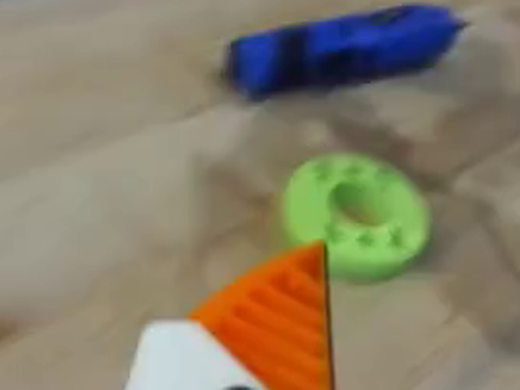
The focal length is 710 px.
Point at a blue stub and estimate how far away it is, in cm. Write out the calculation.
Position in the image: (346, 49)
Edges: (339, 18), (350, 81)
Size in the image = √((350 − 339)² + (81 − 18)²) = 64 px
True size ≈ 4.5 cm
Distance from the camera = focal length × true size ÷ size in the image = 710 × 4.5 ÷ 64 = 49.9 cm
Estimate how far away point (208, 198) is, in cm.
41.7
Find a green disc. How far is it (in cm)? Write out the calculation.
Position in the image: (354, 204)
Edges: (298, 171), (412, 257)
Size in the image = √((412 − 298)² + (257 − 171)²) = 143 px
True size ≈ 8.6 cm
Distance from the camera = focal length × true size ÷ size in the image = 710 × 8.6 ÷ 143 = 42.7 cm
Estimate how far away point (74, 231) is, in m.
0.376
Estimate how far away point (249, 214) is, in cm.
41.8
